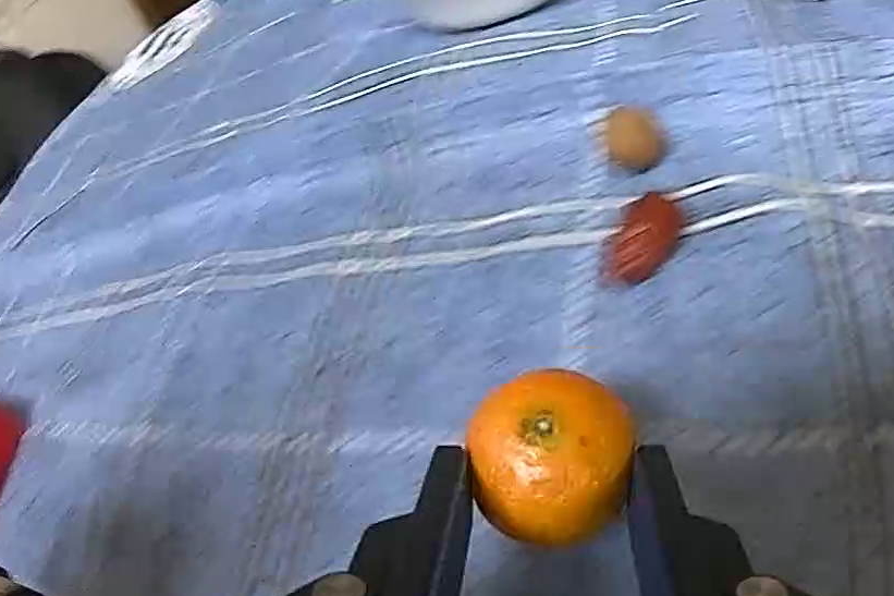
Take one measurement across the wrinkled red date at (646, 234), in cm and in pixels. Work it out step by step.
True size ≈ 2.6 cm
Edge pixels: (623, 281), (665, 197)
Size in the image = √((665 - 623)² + (281 - 197)²) = 94 px
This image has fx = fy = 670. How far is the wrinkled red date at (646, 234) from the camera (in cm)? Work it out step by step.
Distance from the camera = focal length × true size / size in the image = 670 × 2.6 / 94 = 18.5 cm
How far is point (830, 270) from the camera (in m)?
0.157
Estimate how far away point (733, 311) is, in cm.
16.0
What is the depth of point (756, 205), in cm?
18.0
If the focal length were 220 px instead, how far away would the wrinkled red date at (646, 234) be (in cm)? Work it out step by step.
Distance from the camera = focal length × true size / size in the image = 220 × 2.6 / 94 = 6.1 cm
